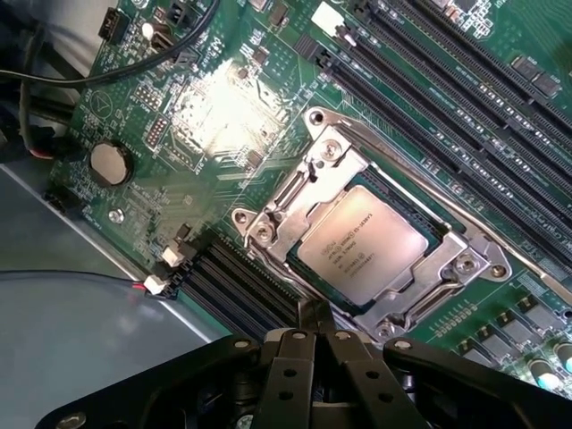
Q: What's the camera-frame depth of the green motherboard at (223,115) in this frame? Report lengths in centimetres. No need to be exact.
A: Around 15 cm
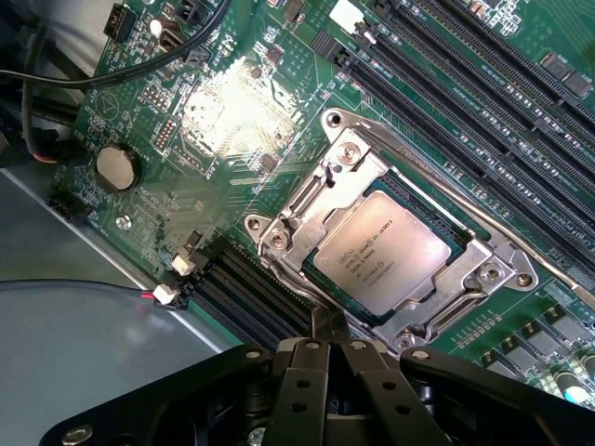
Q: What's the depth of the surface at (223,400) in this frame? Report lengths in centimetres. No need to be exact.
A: Around 10 cm
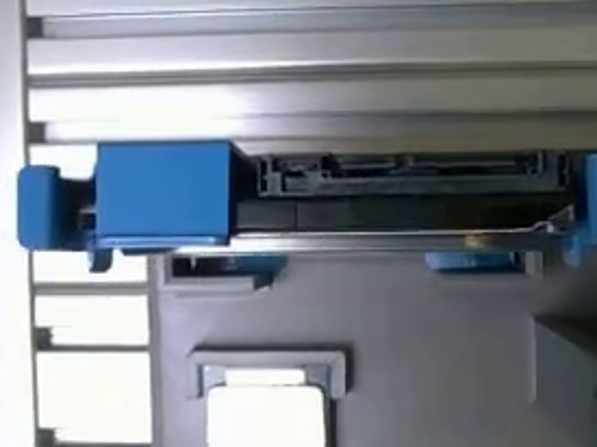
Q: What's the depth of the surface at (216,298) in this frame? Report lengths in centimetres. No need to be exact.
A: Around 32 cm
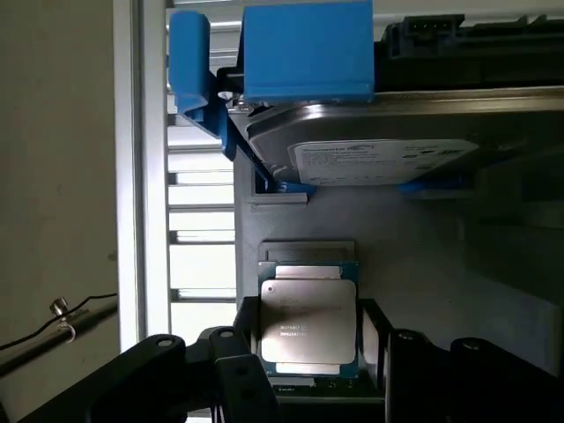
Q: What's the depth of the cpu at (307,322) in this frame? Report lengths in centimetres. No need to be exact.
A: Around 14 cm
